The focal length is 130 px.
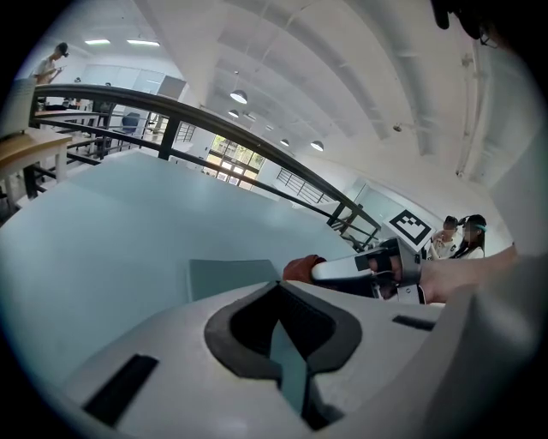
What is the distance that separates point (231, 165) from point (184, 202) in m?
7.035

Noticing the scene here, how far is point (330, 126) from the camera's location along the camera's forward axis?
4.252 m

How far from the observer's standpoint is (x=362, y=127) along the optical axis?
3405 mm

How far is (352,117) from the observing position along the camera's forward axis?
10.785 feet

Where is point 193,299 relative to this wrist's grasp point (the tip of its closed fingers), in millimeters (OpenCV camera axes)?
(-100, 40, 7)

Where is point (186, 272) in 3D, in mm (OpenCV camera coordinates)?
(-120, 75, 147)

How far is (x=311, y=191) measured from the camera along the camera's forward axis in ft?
19.814

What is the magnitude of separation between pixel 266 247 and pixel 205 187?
31.2cm

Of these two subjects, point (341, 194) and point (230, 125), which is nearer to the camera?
point (230, 125)

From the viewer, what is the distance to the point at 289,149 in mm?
6485

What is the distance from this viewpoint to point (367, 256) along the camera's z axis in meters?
0.139

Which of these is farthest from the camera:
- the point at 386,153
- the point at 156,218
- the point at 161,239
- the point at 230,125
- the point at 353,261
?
the point at 386,153

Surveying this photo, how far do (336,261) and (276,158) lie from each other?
688 millimetres

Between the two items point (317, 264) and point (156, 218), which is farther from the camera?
point (156, 218)

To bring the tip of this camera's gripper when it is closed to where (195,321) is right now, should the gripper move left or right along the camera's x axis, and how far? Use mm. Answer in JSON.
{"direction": "left", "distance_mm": 45}

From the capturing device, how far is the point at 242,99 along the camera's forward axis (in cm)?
280.7

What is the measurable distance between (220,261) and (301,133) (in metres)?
6.961

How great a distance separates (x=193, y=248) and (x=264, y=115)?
23.116 feet

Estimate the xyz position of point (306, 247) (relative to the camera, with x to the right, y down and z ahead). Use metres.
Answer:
(0.102, 0.101, 0.417)

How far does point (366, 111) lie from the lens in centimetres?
268.9

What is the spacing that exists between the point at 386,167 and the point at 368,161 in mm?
705

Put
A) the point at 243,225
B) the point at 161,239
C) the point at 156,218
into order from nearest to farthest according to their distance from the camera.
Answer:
the point at 161,239 < the point at 156,218 < the point at 243,225

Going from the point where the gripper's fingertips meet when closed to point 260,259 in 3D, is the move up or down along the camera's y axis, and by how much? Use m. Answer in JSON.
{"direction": "down", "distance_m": 0.033}

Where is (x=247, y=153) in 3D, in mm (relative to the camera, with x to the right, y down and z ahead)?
(-1484, -3305, 6278)

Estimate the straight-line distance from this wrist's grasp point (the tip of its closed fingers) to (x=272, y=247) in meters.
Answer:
0.211

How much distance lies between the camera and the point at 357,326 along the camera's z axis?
41mm

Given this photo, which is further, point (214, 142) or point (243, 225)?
point (214, 142)
